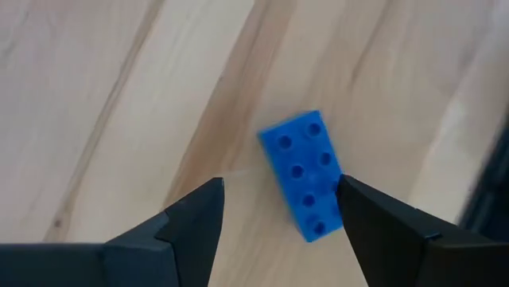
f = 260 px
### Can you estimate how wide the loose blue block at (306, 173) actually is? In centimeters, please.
3 centimeters

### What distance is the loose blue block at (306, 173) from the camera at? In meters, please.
0.13 meters

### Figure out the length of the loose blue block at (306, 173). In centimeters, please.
7 centimeters

